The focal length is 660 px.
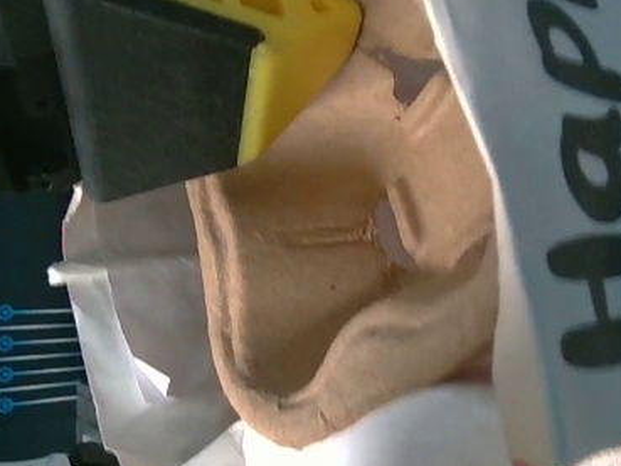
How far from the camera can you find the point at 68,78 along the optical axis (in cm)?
12.1

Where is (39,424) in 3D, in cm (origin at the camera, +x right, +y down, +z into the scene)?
(-33.1, 23.5, 80.0)

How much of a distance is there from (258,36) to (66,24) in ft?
0.11

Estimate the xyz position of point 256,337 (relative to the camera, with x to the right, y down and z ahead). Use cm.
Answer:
(-1.1, 2.3, 14.2)

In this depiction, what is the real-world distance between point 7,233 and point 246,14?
748 millimetres

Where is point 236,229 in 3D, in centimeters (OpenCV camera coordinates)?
(-1.7, -0.1, 15.1)

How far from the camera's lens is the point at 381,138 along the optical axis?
0.16 metres

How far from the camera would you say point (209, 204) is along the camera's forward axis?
15.4 cm

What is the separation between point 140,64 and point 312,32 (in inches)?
1.34

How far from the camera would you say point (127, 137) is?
0.13m

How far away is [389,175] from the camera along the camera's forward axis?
0.16m

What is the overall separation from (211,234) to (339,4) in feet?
0.19

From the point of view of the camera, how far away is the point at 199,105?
13.0 cm

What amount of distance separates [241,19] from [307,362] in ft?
0.23

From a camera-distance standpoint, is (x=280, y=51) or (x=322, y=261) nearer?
(x=280, y=51)

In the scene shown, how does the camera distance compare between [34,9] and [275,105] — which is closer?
[34,9]

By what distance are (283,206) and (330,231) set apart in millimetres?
13

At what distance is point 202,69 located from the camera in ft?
0.40

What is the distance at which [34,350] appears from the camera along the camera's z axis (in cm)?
80.1

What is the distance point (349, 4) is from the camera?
142mm
